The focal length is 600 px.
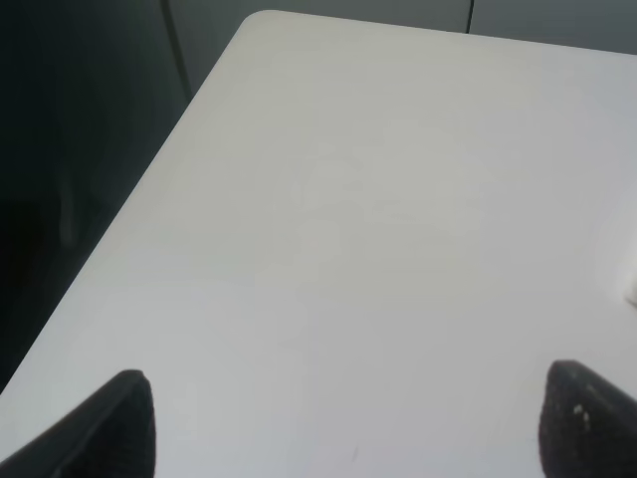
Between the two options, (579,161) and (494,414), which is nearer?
(494,414)

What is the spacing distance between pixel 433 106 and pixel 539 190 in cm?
13.5

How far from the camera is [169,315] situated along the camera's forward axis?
409 millimetres

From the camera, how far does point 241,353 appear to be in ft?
1.275

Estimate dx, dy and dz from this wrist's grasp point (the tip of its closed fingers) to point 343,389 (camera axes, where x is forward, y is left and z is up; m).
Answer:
(0.248, -0.009, -0.060)

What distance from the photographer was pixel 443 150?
1.727 feet

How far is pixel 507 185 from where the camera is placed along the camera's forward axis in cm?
49.6

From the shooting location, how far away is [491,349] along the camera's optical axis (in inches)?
15.48

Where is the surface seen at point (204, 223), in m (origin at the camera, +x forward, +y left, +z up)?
(0.465, 0.092, 0.015)

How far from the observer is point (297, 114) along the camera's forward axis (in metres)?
0.557

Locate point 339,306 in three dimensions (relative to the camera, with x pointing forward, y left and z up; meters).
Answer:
(0.414, -0.011, -0.043)

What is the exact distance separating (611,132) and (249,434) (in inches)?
16.15

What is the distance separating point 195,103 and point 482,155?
264 mm

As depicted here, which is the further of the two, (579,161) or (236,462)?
(579,161)

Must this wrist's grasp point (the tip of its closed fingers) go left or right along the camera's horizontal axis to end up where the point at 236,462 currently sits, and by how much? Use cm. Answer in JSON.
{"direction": "left", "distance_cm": 5.3}

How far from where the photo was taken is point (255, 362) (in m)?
0.384

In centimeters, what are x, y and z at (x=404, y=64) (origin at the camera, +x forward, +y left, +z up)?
(61.0, -8.1, 18.0)

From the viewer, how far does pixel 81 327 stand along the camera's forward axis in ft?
1.322

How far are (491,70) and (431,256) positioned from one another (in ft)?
0.840

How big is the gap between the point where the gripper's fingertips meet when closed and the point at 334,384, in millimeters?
257

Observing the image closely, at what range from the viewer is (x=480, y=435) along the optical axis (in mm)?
354

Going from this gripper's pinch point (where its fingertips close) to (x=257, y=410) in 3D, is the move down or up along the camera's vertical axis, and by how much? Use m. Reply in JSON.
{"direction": "down", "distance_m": 0.070}

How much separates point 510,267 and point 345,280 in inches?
4.72

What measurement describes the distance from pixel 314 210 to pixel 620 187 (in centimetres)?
25.0
